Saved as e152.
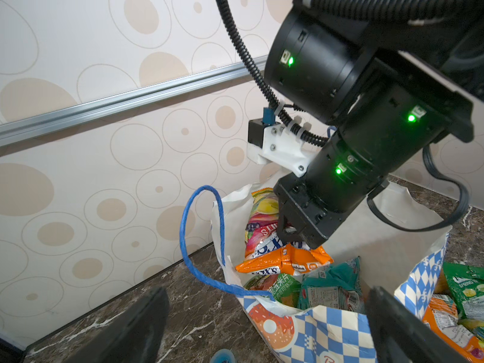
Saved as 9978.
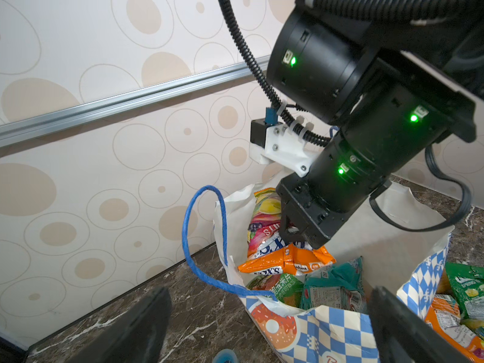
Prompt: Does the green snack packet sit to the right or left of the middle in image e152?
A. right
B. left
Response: A

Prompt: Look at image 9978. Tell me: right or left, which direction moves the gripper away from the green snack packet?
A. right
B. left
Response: B

